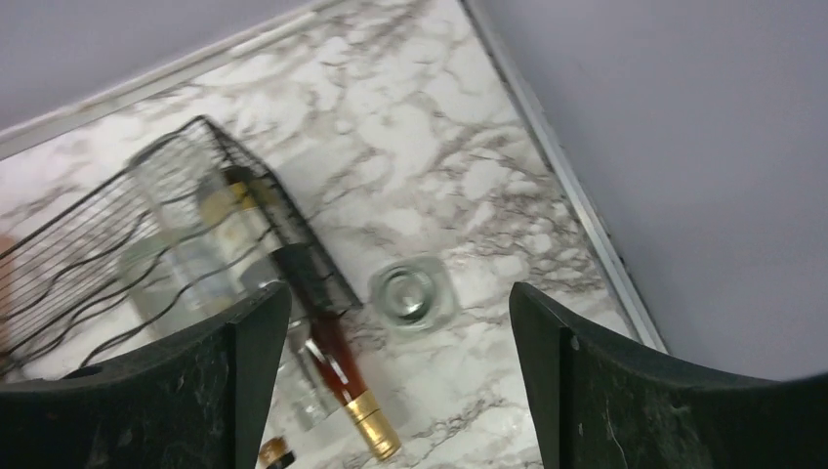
<question>Question for the scene: gripper goes 20cm ahead in its facing direction — is the bottle at <335, 362> still beyond it? Answer in JSON.</question>
<answer>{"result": false}</answer>
<question>Give the along-axis distance from the fingertip plane to the gold cap at <372, 424>. (Unit: centimeters) Answer in JSON.</question>
<answer>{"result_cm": 3.9}</answer>
<question>Which direction and how far sideways to align the fingertips with the gold cap at <372, 424>? (Unit: centimeters) Answer in JSON. Count left as positive.</question>
<answer>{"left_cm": 3.6}</answer>
<question>What side-to-side motion aligns the claw with the bottle at <335, 362>? (Unit: centimeters) Answer in JSON. Count left as positive.</question>
<answer>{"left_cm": 7.2}</answer>
